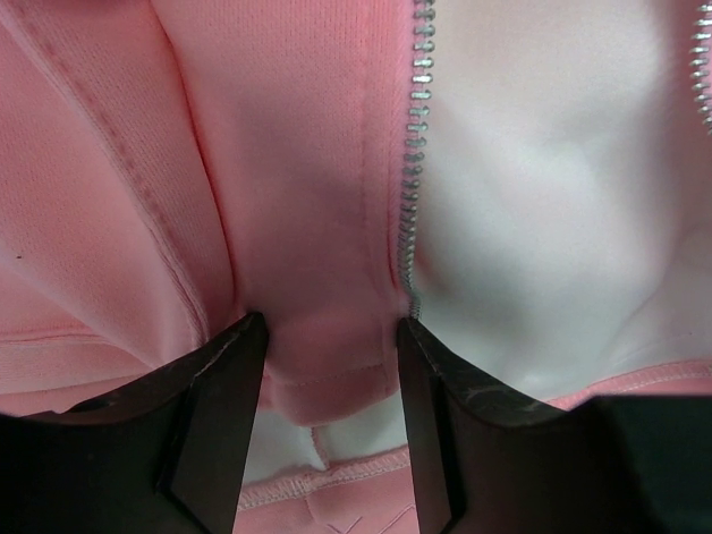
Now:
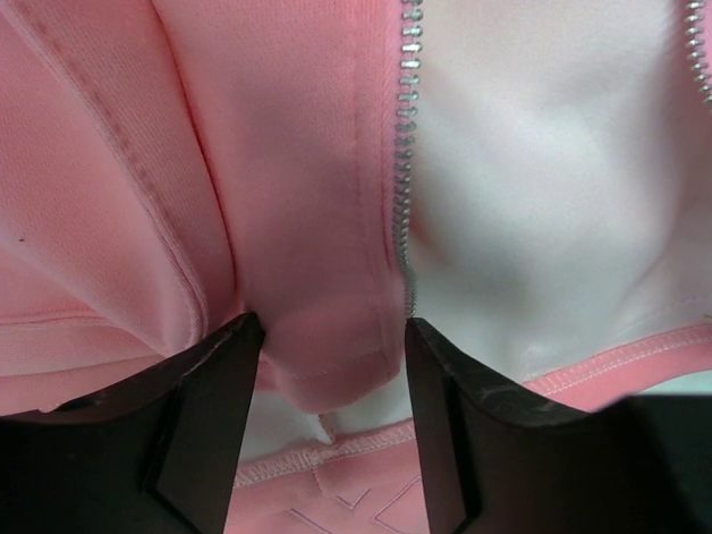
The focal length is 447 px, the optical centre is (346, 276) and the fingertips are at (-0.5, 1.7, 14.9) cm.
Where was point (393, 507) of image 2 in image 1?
out of view
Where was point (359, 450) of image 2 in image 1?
[353, 477]
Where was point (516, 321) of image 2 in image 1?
[514, 351]
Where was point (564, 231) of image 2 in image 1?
[563, 265]
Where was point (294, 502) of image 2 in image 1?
[285, 530]
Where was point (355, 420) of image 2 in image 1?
[350, 445]
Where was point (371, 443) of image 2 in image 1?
[365, 470]
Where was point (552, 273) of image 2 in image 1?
[551, 305]
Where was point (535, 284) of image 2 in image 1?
[534, 314]
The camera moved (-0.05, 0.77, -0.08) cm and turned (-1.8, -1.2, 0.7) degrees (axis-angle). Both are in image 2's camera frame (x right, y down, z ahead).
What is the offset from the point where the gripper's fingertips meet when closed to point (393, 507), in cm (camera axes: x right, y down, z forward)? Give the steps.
Same point in image 1: out of view, so can't triangulate
Depth ≈ 18.0 cm
Right of the camera = (x - centre x) · depth / focal length = (393 - 346) · 18.0 / 447 = 1.9 cm
Down from the camera = (y - centre y) · depth / focal length = (507 - 276) · 18.0 / 447 = 9.3 cm
Offset = (right, down, depth) - fingertips = (1.9, 9.3, 18.0) - (-0.5, 1.7, 14.9) = (2.4, 7.6, 3.1) cm
Between the fingers? no
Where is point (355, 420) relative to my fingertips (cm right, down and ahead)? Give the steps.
Same point in image 1: (350, 445)
Lens distortion: small
With the camera's turn undone = (350, 445) rotated by (1.8, 1.2, -0.7) degrees = (361, 429)
Shift in y = 429 - 420 = 9 px, too small to triangulate
Depth ≈ 16.5 cm
Right of the camera = (x - centre x) · depth / focal length = (355 - 346) · 16.5 / 447 = 0.3 cm
Down from the camera = (y - centre y) · depth / focal length = (420 - 276) · 16.5 / 447 = 5.3 cm
Offset = (right, down, depth) - fingertips = (0.3, 5.3, 16.5) - (-0.5, 1.7, 14.9) = (0.8, 3.6, 1.6) cm
Between the fingers? no
